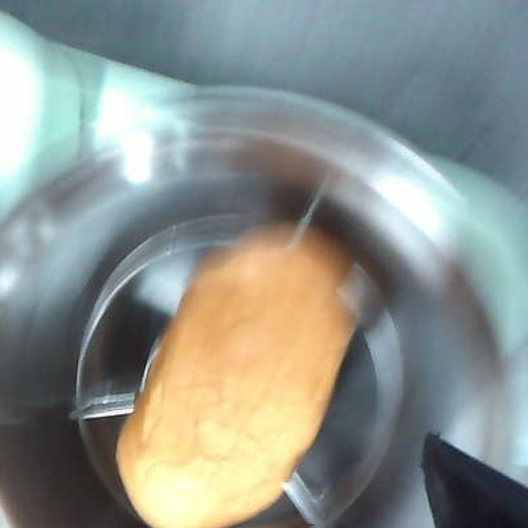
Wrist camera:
Only counting the approach direction, the potato is forward of the fingertip plane by 2.4 in.
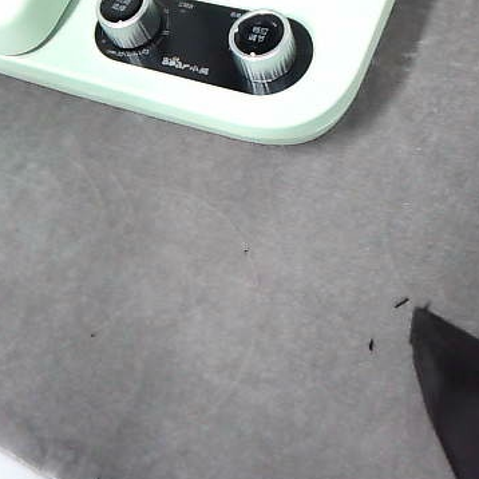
Only counting the approach direction, the knob at <129, 14> is forward of the fingertip plane by 9.8 in.
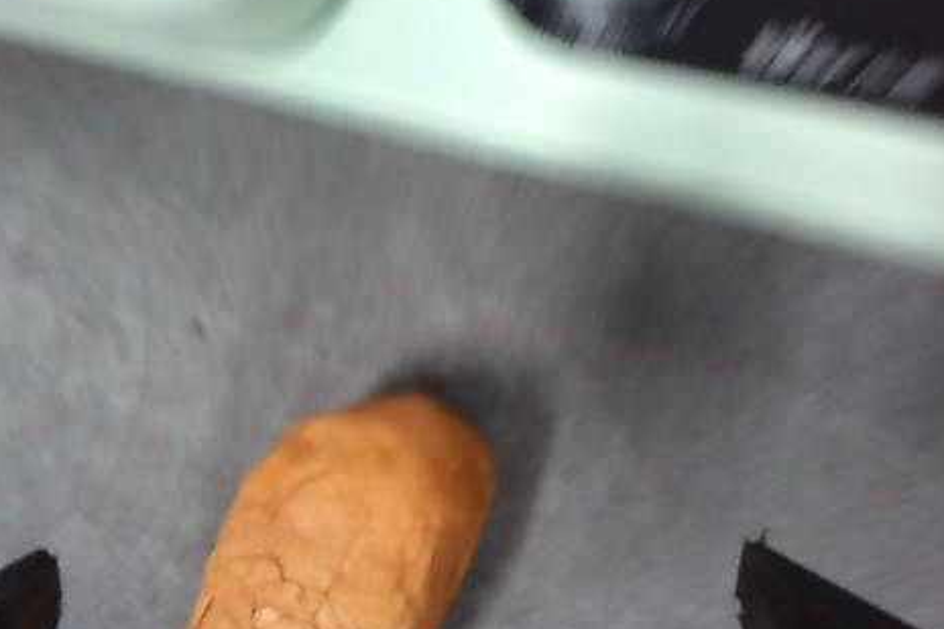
Only counting the approach direction, the potato is forward of the fingertip plane by 2.3 in.
